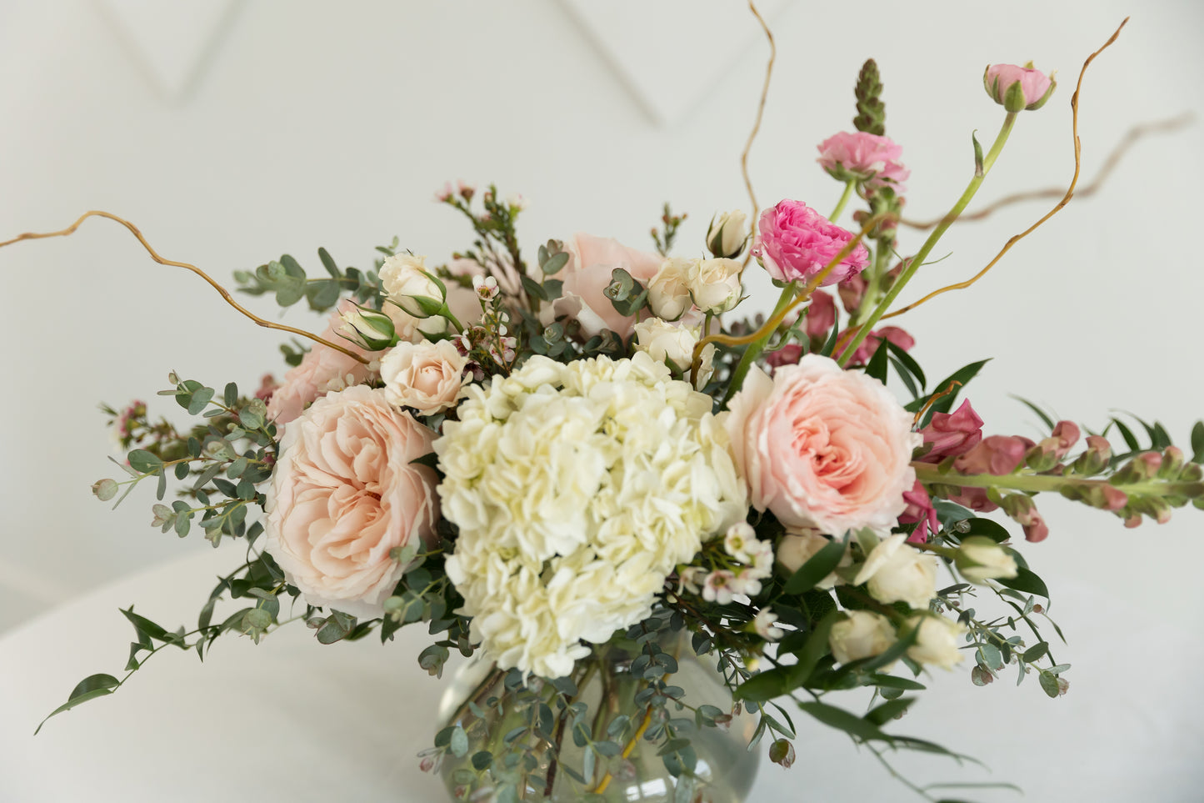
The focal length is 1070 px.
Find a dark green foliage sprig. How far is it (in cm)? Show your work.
Position in the image: (870, 100)
Edges: (867, 59), (871, 132)
Size in pixels = sqrt((871 - 867)**2 + (132 - 59)**2) = 73 px
True size ~ 4.1 cm
Distance from the camera = focal length * true size / size in pixels = 1070 * 4.1 / 73 = 60.1 cm
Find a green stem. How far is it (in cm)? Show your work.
Position in the image: (931, 238)
Edges: (841, 363), (1015, 112)
Size in pixels = sqrt((1015 - 841)**2 + (363 - 112)**2) = 305 px
True size ~ 15.9 cm
Distance from the camera = focal length * true size / size in pixels = 1070 * 15.9 / 305 = 55.8 cm
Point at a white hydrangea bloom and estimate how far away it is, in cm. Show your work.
Position in the image: (579, 500)
Edges: (478, 635), (671, 378)
Size in pixels = sqrt((671 - 478)**2 + (635 - 378)**2) = 321 px
True size ~ 15.2 cm
Distance from the camera = focal length * true size / size in pixels = 1070 * 15.2 / 321 = 50.7 cm
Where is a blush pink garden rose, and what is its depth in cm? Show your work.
Position in the image: (351, 500)
Edges: (332, 607), (367, 387)
Size in pixels = sqrt((367 - 332)**2 + (607 - 387)**2) = 223 px
True size ~ 11.5 cm
Distance from the camera = focal length * true size / size in pixels = 1070 * 11.5 / 223 = 55.2 cm
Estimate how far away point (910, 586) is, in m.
0.485
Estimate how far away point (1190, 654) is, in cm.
82.1
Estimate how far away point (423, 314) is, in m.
0.586
